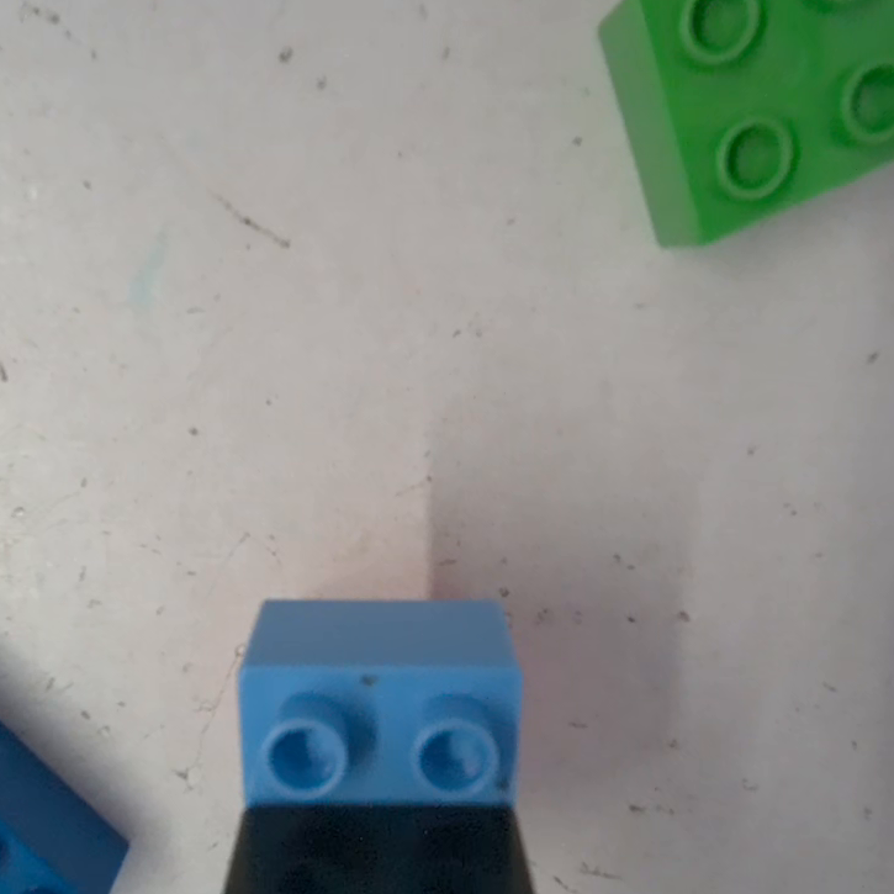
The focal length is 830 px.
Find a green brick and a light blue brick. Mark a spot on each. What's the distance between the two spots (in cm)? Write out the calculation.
Green brick: at (757, 49), depth ≈ 10.6 cm
Light blue brick: at (379, 691), depth ≈ 9.1 cm
Offset across the image ≈ 8.9 cm
Depth offset = 10.6 - 9.1 = 1.5 cm
Distance = √(offset across the image² + depth offset²) = √(8.9² + 1.5²) = 9.0 cm
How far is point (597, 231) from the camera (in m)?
0.130
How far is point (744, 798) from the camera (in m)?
0.160
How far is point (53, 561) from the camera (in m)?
0.149
